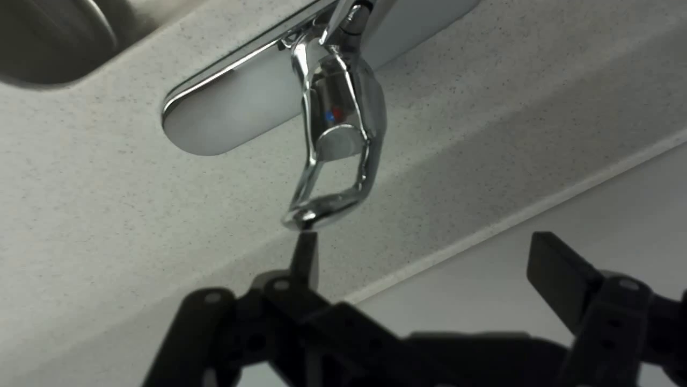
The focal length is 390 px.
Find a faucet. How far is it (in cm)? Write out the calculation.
Position in the image: (342, 94)
Endpoints: (303, 114), (386, 117)
Apparent size = sqrt((386 - 303)^2 + (117 - 114)^2) = 83 px
Actual size: about 4.5 cm
Depth = focal length * actual size / apparent size = 390 * 4.5 / 83 = 21.1 cm
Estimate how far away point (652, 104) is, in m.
0.29
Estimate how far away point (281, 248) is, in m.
0.38
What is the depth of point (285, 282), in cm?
11.6
